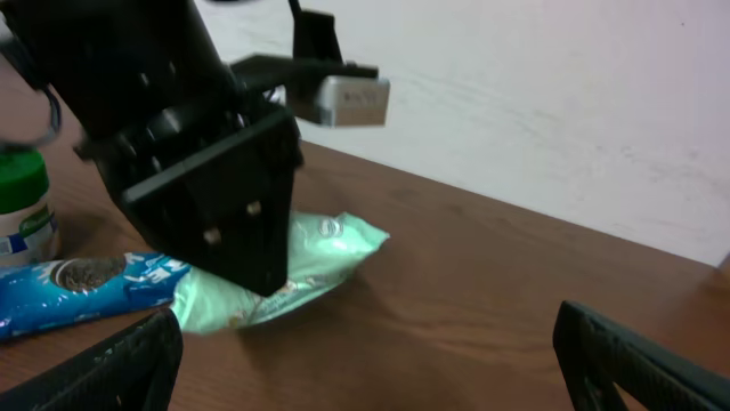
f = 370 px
[request] Suppose you trimmed away the left half of the picture. Would most of the ribbed green lid remain?
[reply] no
[request] A curtain is raised over the photo from its bottom edge. Which of the jar or the blue Oreo pack gets covered first?
[reply] the blue Oreo pack
[request] Explaining to a person looking back at the camera: is the mint-green wipes packet located at column 217, row 309 on their right or left relative to the blue Oreo pack?
[reply] left
[request] In pixel coordinates, is x of the mint-green wipes packet located at column 217, row 309 minus x of the ribbed green lid positive or negative?
[reply] positive
[request] Which side of the jar is its far side from the gripper, left or right, as the camera sees it?
[reply] left
[request] Would at least one of these be false in the camera view: 'the blue Oreo pack is right of the gripper', 'the gripper is left of the blue Oreo pack'?
[reply] yes
